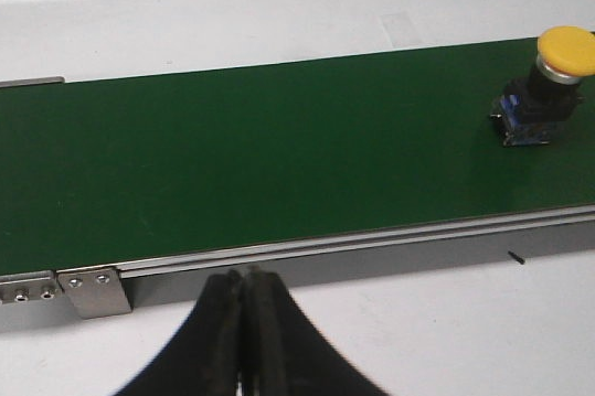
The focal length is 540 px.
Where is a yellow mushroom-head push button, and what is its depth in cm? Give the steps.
Position in the image: (534, 104)
Edge pixels: (527, 75), (574, 107)
Size in the image = √((574 - 527)² + (107 - 75)²) = 57 px
True size ≈ 3.4 cm
Depth = focal length × true size / size in the image = 540 × 3.4 / 57 = 32.2 cm
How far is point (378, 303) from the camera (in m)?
0.374
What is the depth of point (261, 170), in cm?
35.0
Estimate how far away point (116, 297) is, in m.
0.344
